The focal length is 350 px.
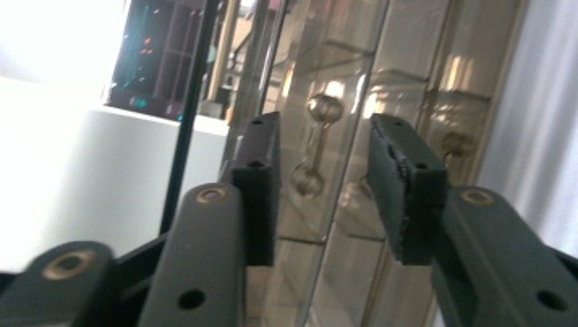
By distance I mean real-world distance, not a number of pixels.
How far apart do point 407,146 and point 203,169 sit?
1404mm

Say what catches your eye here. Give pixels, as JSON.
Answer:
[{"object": "little knob latch", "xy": [324, 109]}]

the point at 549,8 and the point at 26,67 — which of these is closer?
the point at 549,8

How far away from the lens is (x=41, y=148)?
1.255 m

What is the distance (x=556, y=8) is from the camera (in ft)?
0.446

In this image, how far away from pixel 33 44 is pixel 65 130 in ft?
1.818

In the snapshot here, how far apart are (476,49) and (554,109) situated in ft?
0.129

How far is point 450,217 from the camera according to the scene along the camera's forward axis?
0.073m

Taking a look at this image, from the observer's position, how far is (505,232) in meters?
0.065

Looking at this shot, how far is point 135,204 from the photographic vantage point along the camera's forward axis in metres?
1.338

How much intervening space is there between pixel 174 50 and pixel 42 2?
674 millimetres

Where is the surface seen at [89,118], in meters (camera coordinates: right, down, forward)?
(-0.729, -0.164, 1.306)

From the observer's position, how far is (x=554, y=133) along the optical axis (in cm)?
12.8

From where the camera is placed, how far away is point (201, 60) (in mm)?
926

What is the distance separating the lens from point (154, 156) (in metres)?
1.368

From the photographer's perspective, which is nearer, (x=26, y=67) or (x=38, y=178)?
(x=38, y=178)

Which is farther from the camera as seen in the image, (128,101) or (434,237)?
(128,101)

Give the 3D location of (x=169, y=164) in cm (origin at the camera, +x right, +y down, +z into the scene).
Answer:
(-46.4, 0.2, 138.4)
